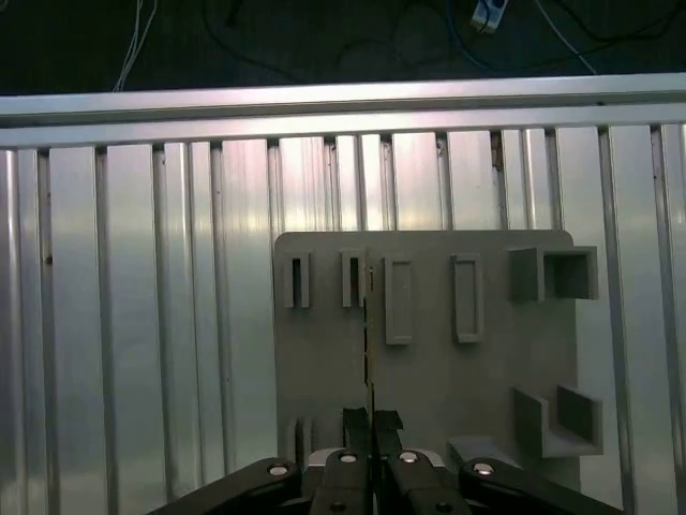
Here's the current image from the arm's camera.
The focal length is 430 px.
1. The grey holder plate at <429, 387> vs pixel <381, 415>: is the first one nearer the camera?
Nope.
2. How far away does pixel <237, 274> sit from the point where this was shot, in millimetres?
293 millimetres.
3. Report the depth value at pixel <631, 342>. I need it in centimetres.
29.9 centimetres.
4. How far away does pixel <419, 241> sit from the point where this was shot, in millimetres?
288 millimetres.
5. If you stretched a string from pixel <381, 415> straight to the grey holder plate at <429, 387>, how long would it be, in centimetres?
14.6 centimetres.
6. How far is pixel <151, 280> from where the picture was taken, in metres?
0.291 metres.
